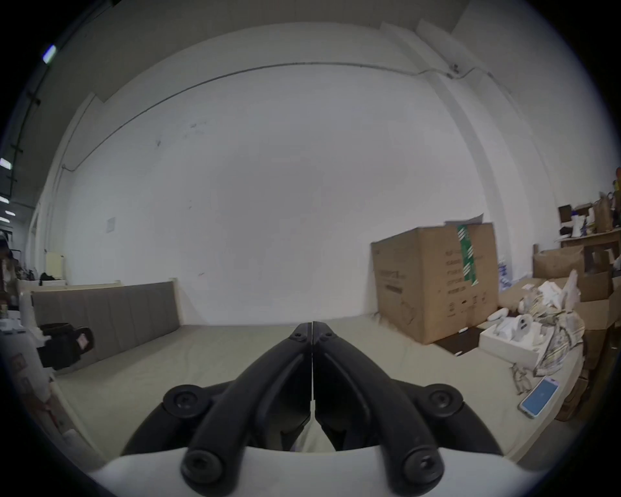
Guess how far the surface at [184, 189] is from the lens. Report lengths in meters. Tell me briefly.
Looks like 1.27 metres.
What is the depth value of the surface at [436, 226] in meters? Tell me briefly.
Approximately 0.64 metres.
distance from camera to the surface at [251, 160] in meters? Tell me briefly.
1.30 metres.
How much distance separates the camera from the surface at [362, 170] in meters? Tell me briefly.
It's about 1.31 metres away.
